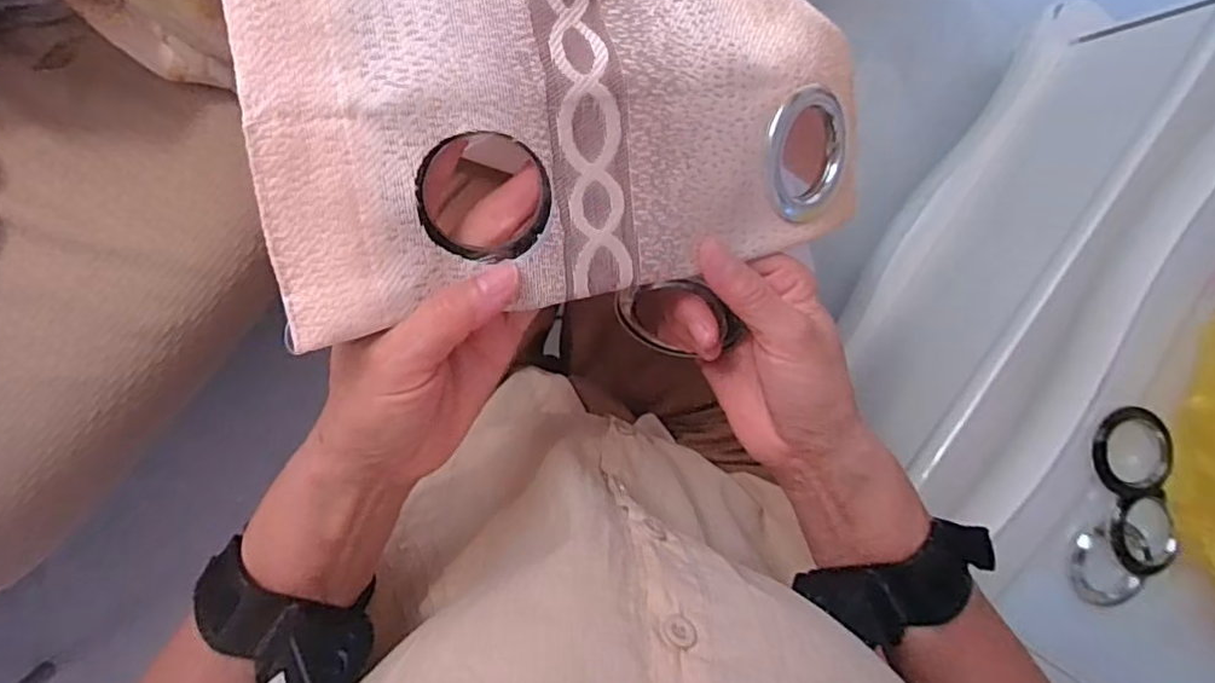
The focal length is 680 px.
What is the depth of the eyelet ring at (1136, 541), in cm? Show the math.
Endpoints: (1146, 494), (1146, 577)
Actual size: about 5.9 cm
Size in pixels = 577 - 494 = 83 px
Depth = focal length * actual size / size in pixels = 680 * 5.9 / 83 = 48.3 cm
